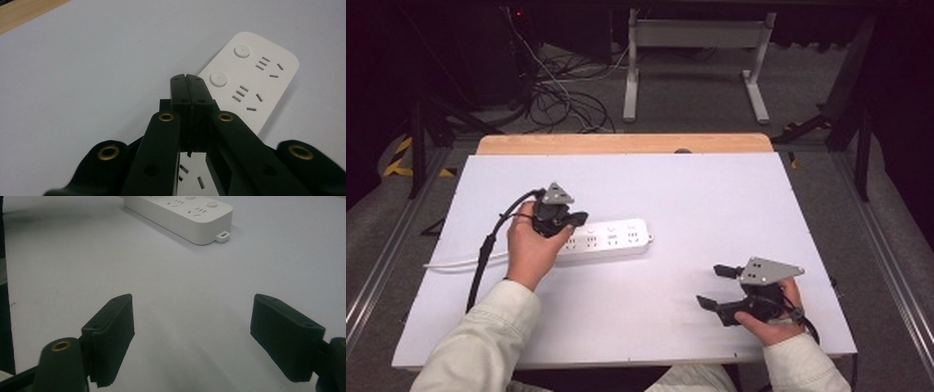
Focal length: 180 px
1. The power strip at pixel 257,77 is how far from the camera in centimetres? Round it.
That's 16 cm.
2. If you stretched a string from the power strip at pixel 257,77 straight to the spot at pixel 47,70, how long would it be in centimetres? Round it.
It comes to 22 cm.
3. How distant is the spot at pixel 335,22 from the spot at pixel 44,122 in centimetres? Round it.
Approximately 37 cm.
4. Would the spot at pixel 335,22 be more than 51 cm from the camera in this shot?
No.
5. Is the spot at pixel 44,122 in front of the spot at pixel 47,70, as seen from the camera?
Yes.
